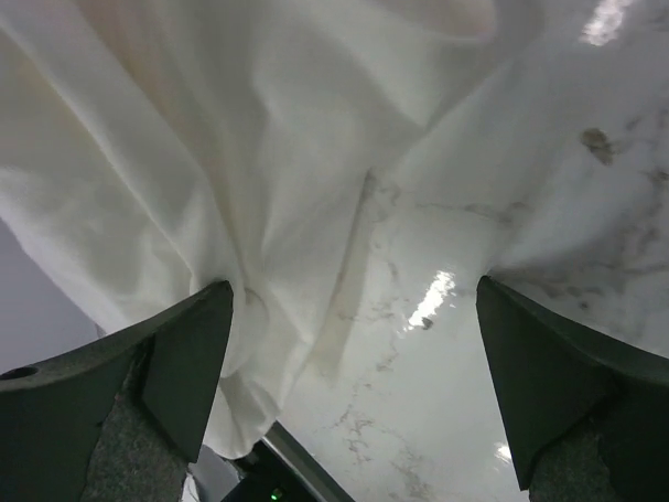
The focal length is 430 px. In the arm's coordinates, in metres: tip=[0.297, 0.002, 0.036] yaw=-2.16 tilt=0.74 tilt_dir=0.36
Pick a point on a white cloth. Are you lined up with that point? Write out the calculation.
White cloth: pixel (196, 126)
Going straight down, the gripper lands at: (401, 256)
Gap right in the image ≈ -0.048 m
Gap up in the image ≈ 0.054 m
Image right, in the arm's axes = (cos(yaw), sin(yaw)) = (cos(-2.16), sin(-2.16)) = (-0.556, -0.831)
Image up, in the arm's axes = (-sin(yaw), cos(yaw)) = (0.831, -0.556)
Move = gap right · image right + gap up · image up = -0.048 · (-0.556, -0.831) + 0.054 · (0.831, -0.556) = (0.072, 0.010) m
Target = tip + move = (0.297, 0.002) + (0.072, 0.010) = (0.369, 0.012) m
Distance to move = √(0.072² + 0.010²) = 0.073 m
Lined up (within 0.02 m)? 0.073 ≥ 0.02, so no
